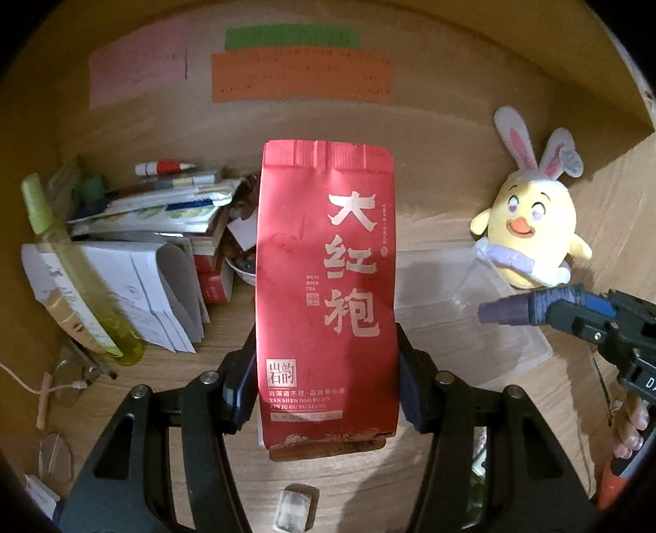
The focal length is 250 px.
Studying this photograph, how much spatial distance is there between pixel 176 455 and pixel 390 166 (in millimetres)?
269

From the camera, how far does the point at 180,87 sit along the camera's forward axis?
0.194 meters

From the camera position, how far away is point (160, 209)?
181 mm

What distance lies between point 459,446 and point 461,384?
28 mm

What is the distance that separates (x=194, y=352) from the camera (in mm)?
225

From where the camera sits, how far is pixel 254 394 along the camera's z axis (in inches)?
3.17

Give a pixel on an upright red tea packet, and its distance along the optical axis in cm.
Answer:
[325,287], 9.2 cm

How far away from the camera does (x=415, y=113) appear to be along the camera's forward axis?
263 mm

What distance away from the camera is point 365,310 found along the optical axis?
0.305 ft

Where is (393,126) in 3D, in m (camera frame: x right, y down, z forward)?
(0.082, -0.172, 0.273)

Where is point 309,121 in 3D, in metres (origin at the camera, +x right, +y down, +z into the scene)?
(-0.021, -0.165, 0.256)

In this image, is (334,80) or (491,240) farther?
(491,240)

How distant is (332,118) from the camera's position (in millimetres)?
258

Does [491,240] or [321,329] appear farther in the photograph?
[491,240]

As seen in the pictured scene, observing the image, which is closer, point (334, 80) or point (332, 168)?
point (332, 168)

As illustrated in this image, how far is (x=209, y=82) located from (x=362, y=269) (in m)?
0.270

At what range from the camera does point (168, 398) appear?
0.214 feet

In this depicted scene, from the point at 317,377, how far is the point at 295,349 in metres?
0.013
